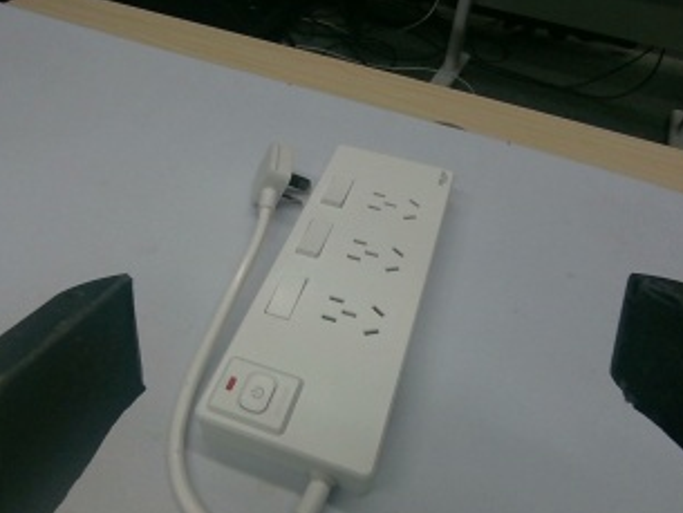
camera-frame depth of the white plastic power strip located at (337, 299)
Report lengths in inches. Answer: 10.4 in.
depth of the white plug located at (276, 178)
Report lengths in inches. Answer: 12.5 in.
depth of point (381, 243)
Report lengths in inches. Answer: 11.5 in.
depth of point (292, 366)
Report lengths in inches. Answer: 9.4 in.
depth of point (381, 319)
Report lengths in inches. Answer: 10.2 in.
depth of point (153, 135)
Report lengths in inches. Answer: 15.3 in.
